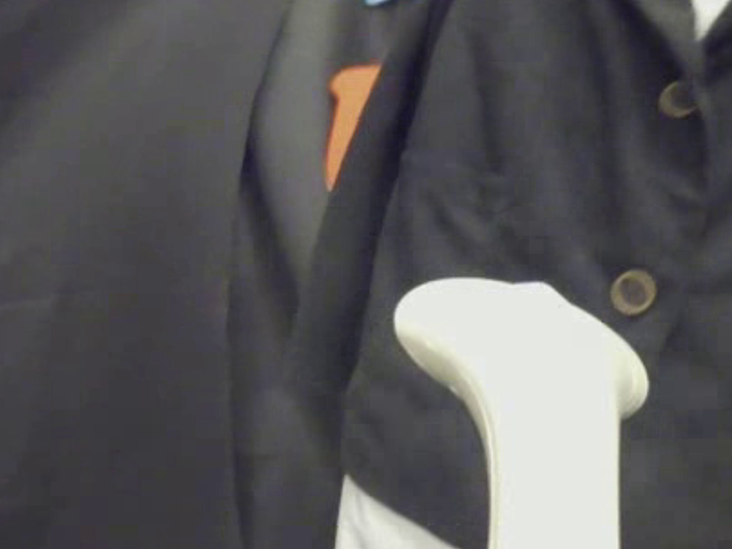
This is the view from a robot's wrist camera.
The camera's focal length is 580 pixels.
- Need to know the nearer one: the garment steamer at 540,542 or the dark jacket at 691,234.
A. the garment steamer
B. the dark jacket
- A
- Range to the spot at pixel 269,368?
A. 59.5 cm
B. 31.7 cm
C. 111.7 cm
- C
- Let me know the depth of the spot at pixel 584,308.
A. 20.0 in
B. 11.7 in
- B
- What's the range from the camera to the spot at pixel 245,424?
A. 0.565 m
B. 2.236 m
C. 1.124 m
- C
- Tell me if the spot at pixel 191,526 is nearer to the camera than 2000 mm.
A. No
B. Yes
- B
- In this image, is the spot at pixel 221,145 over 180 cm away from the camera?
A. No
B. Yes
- A
